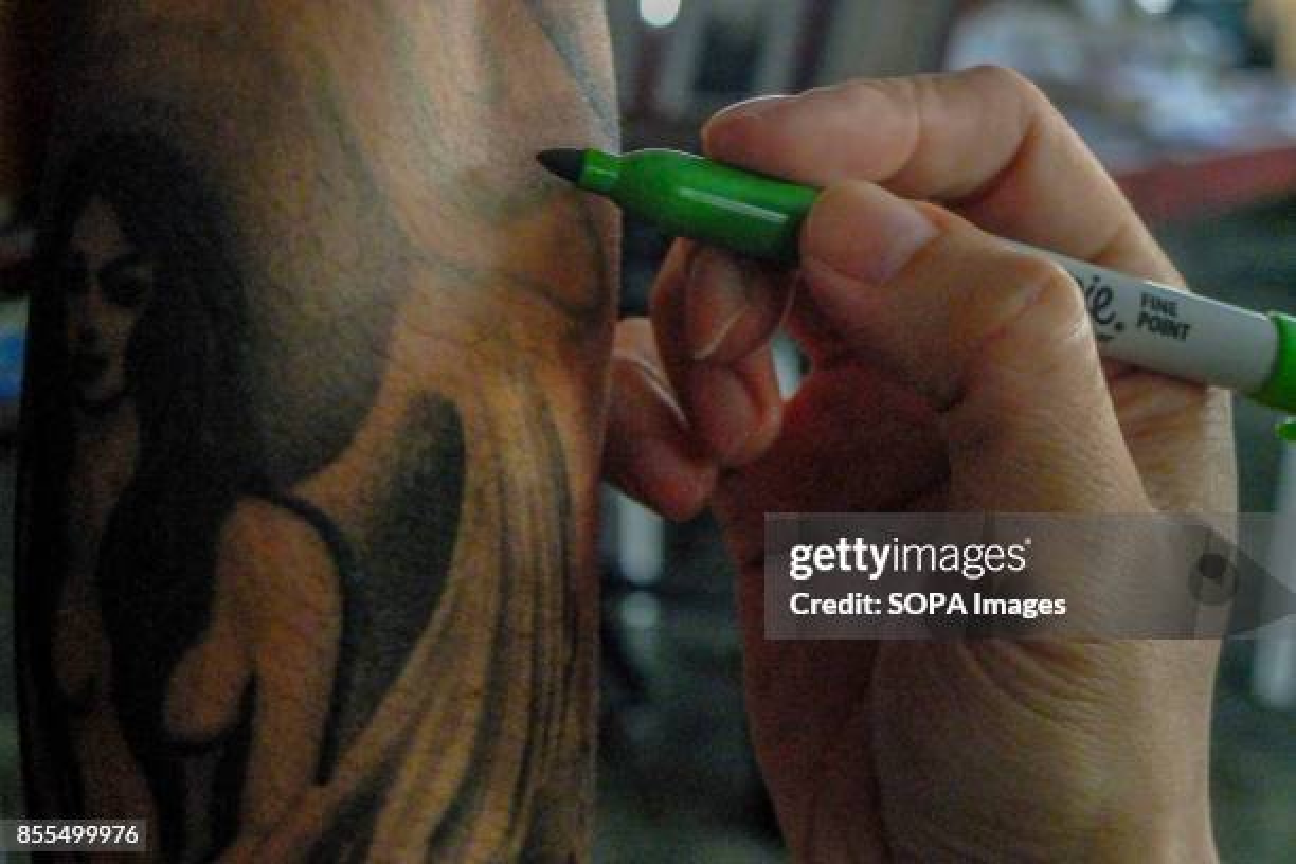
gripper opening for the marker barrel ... 1.2 cm
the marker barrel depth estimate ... 31.8 cm
